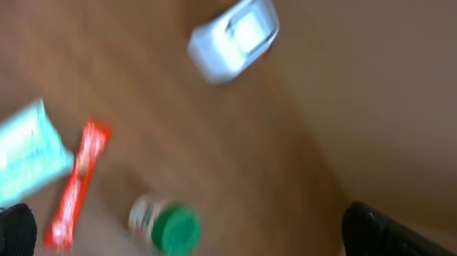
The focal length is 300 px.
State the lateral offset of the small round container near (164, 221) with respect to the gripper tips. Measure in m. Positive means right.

-0.031

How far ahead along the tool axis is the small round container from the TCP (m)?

0.198

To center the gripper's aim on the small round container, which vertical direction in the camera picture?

down

